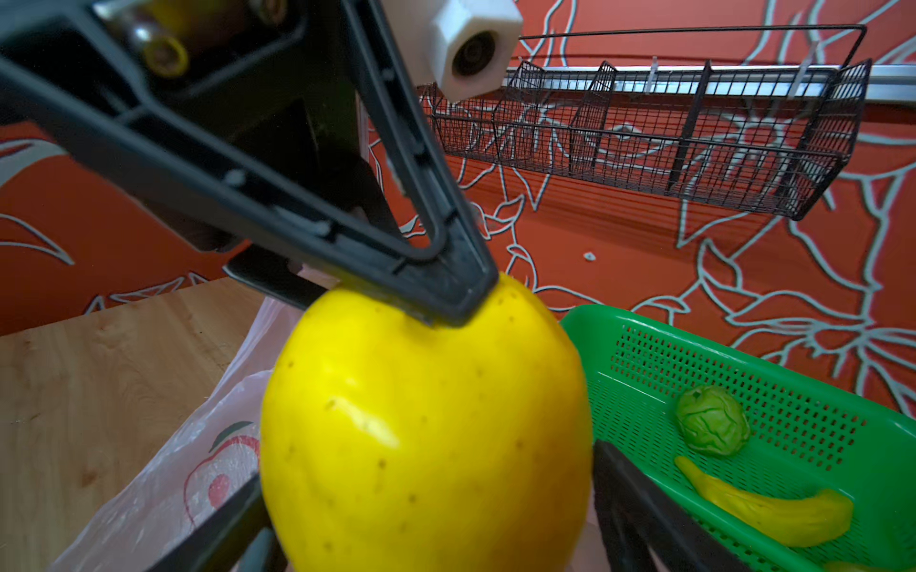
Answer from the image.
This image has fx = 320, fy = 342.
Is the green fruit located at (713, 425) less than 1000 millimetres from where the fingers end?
yes

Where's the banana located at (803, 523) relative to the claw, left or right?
right

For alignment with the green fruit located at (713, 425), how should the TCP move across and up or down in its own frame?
0.30 metres right and 0.21 metres down

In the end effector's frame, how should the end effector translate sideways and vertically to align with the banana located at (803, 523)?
0.33 metres right and 0.23 metres down

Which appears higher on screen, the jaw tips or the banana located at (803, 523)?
the jaw tips

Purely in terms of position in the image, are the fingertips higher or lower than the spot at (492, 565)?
higher

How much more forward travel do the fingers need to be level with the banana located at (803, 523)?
0.10 metres

